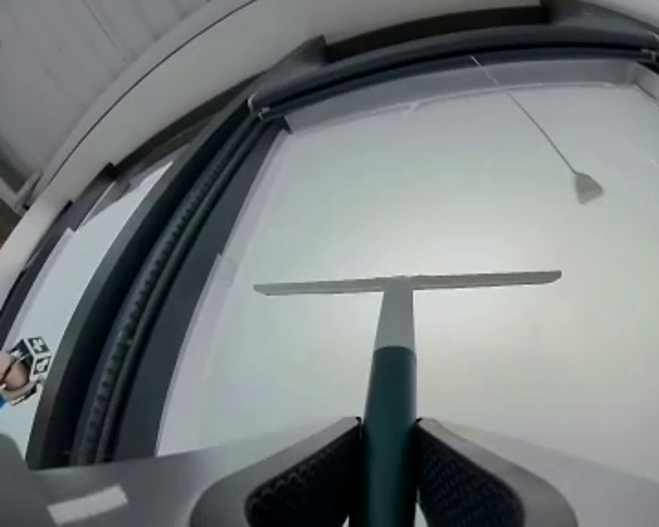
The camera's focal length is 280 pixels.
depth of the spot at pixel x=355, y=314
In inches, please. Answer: approx. 10 inches
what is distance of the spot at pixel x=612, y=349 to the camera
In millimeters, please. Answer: approx. 131 millimeters
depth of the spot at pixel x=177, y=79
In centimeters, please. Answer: approx. 122 centimeters
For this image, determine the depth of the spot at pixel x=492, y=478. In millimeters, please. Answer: approx. 50 millimeters
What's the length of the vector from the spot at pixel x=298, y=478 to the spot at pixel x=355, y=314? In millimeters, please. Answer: approx. 194 millimeters
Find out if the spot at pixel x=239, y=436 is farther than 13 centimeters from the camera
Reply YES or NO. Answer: YES
